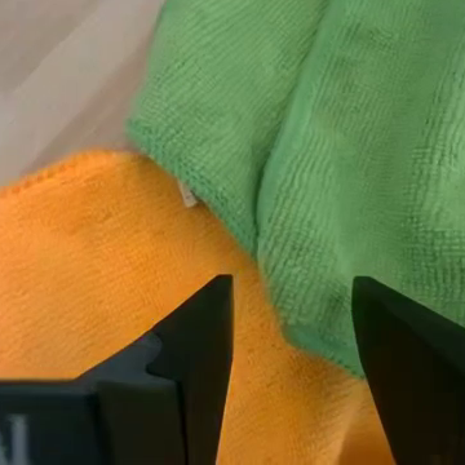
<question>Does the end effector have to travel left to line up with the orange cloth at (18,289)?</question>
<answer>yep</answer>
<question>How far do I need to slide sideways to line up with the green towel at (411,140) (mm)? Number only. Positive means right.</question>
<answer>40</answer>
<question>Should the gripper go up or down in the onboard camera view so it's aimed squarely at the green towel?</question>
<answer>up</answer>
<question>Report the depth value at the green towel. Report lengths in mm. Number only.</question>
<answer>128</answer>
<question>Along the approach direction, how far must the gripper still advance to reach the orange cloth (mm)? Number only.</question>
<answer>6</answer>
